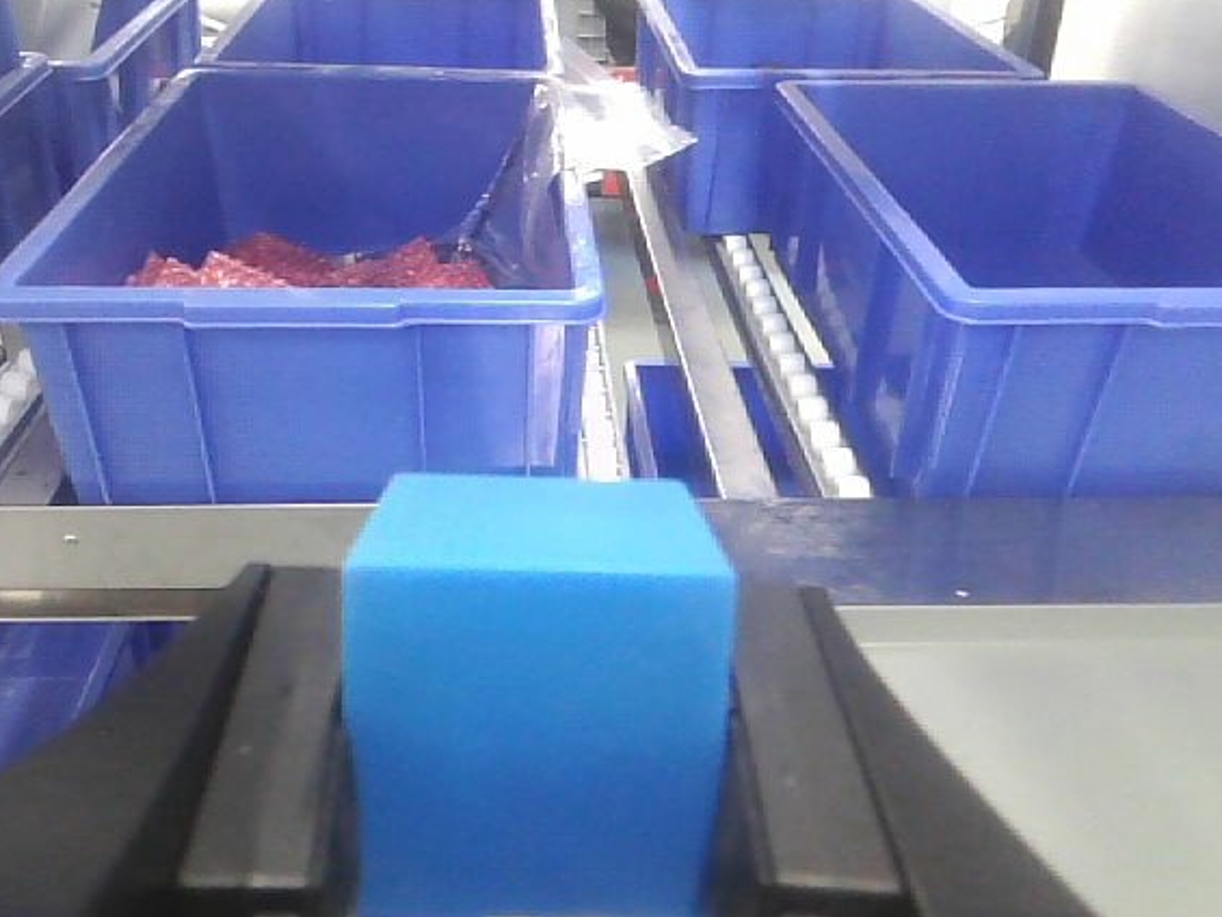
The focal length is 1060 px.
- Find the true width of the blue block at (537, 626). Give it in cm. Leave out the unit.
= 3.3
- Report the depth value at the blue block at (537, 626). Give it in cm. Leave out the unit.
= 9.0
